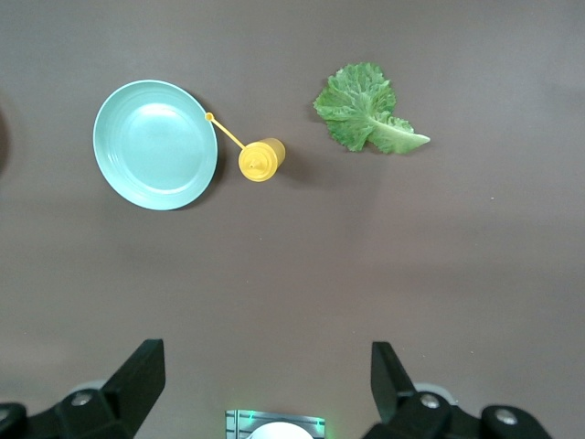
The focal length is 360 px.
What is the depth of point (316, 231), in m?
0.592
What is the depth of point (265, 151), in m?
0.417
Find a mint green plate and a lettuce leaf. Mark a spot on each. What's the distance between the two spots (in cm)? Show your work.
Mint green plate: at (155, 142), depth ≈ 56.5 cm
Lettuce leaf: at (356, 102), depth ≈ 52.1 cm
Gap across the image ≈ 31.8 cm
Depth gap = 56.5 - 52.1 = 4.4 cm
Straight-line distance = √(gap across the image² + depth gap²) = √(31.8² + 4.4²) = 32.1 cm
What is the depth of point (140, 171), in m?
0.578
